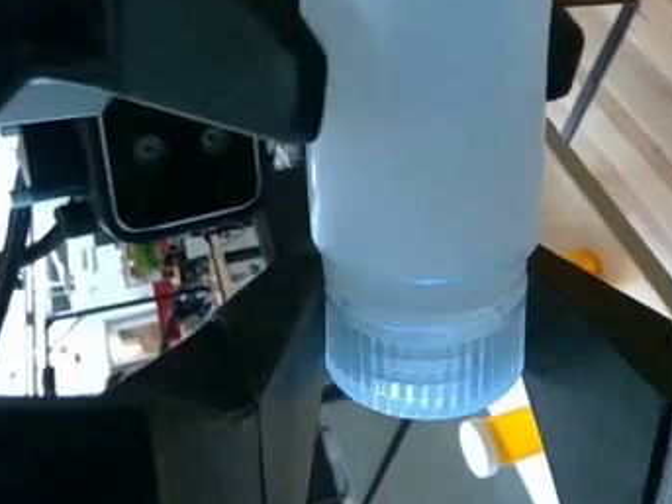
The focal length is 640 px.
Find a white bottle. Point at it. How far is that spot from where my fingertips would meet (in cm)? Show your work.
Where the fingertips would meet: at (431, 273), depth ~ 11.0 cm
White bottle: at (426, 177), depth ~ 9.1 cm
Forward = object depth - fingertip depth = 9.1 - 11.0 = -1.9 cm
Right of the fingertips ~ -0.2 cm
Down from the fingertips ~ -1.7 cm
Total distance = sqrt(forward**2 + right**2 + down**2) = sqrt((-1.9)**2 + (-0.2)**2 + (-1.7)**2) = 2.6 cm
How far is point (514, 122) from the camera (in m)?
0.092
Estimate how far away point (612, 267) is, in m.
0.285
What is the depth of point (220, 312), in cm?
7.6
